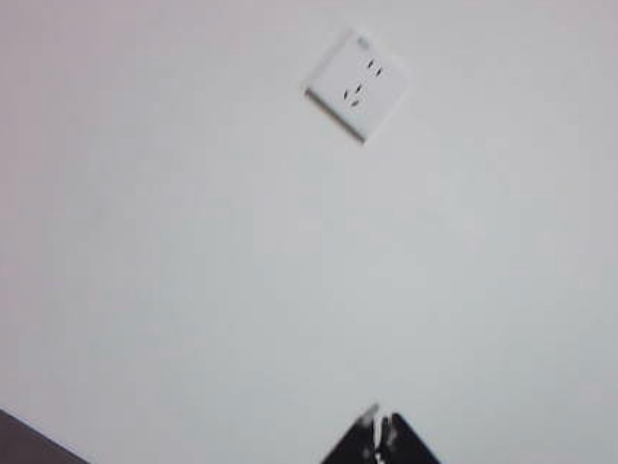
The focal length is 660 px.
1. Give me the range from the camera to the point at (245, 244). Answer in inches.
29.6in
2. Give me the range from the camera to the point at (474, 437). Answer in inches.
31.1in
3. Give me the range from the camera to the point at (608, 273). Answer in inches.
31.9in
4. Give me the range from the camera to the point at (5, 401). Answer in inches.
28.5in
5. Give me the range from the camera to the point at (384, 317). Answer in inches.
30.5in
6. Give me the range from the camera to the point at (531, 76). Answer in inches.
31.0in
